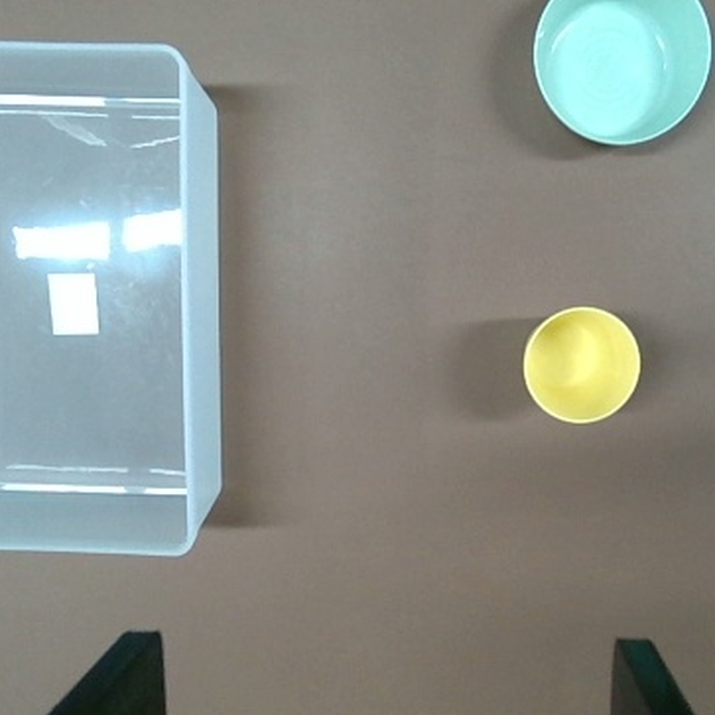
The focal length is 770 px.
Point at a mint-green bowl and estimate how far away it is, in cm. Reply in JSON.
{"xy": [621, 54], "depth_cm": 55.4}
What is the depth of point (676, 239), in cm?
57.2
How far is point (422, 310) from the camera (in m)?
0.578
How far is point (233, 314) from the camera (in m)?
0.578
